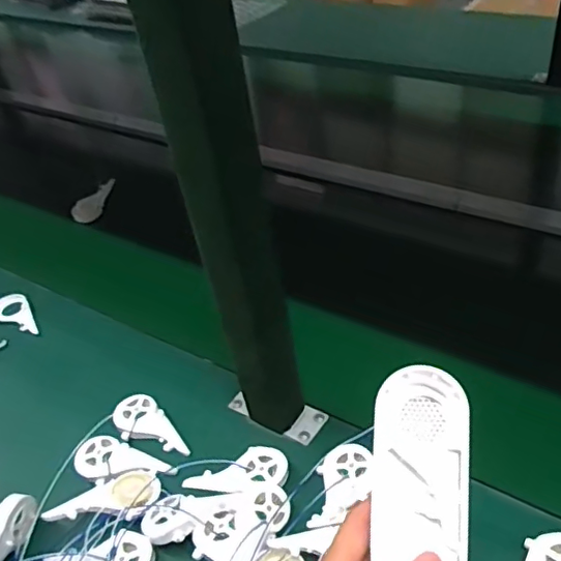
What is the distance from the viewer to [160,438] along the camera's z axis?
562mm

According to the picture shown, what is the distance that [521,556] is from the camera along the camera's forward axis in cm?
40.6

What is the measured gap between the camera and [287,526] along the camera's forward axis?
45.8cm

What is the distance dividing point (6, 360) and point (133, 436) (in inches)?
9.06

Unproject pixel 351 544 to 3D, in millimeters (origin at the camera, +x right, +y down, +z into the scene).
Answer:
(40, 147, 302)

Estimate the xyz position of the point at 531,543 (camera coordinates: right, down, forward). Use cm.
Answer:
(19.4, 20.3, 40.8)

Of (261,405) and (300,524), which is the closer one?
(300,524)

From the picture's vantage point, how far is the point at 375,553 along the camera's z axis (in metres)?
0.300

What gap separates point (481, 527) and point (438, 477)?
0.510ft

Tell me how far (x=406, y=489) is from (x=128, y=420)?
1.133 feet

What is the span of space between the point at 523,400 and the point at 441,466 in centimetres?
18.7

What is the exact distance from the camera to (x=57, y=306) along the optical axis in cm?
75.4

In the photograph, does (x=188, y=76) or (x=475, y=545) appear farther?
(x=475, y=545)

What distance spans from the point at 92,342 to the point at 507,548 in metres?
0.504

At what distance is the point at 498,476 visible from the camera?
451 mm

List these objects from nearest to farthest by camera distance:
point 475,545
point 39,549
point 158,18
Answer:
1. point 158,18
2. point 475,545
3. point 39,549

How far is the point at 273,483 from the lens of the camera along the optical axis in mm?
489

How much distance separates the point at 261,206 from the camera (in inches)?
17.07

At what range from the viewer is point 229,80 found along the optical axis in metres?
0.376

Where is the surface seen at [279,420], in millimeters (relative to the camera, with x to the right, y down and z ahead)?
(1, 137, 543)

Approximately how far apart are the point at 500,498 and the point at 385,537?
17.8 cm

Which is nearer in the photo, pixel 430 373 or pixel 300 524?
pixel 430 373

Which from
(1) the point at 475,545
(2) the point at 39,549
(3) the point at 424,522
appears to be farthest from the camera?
(2) the point at 39,549
